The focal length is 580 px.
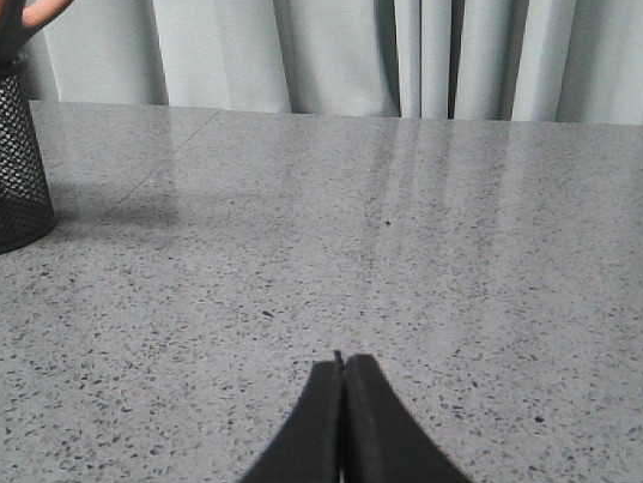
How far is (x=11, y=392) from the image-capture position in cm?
23.3

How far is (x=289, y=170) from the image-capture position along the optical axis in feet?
1.479

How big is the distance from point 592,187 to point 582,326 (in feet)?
0.608

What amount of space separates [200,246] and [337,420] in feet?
0.864

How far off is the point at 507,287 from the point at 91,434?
201 mm

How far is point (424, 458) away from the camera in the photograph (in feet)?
0.252

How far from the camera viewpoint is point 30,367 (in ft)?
0.811

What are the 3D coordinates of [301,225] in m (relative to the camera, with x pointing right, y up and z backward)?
(-0.013, 0.010, -0.364)

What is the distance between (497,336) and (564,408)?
47 mm

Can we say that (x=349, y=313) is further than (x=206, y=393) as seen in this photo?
Yes

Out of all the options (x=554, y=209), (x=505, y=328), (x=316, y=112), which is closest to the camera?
(x=505, y=328)

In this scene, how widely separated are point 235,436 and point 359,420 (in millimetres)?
135

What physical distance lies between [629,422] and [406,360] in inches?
3.39

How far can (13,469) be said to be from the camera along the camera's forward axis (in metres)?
0.200

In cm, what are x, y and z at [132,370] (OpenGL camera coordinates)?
(-7.7, -5.3, -24.4)

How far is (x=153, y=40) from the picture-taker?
0.613 m

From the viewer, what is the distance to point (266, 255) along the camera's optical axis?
1.082 ft

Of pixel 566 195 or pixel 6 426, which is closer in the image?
pixel 6 426

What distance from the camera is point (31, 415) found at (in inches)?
8.76

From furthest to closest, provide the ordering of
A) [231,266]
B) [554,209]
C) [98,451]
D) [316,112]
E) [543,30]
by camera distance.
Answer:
1. [316,112]
2. [543,30]
3. [554,209]
4. [231,266]
5. [98,451]

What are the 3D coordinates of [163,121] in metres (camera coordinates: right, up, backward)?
(-0.148, 0.113, -0.560)

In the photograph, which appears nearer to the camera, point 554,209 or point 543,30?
point 554,209

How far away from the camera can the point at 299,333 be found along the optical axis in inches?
10.41
